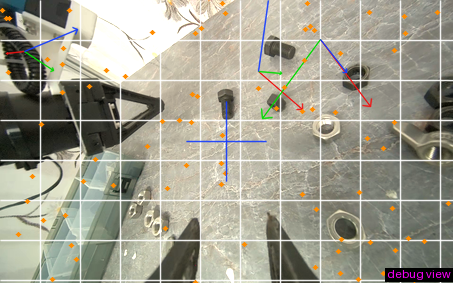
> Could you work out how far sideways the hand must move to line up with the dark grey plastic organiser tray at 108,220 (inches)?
8.9 inches left
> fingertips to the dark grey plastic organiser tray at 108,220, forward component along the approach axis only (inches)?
5.4 inches
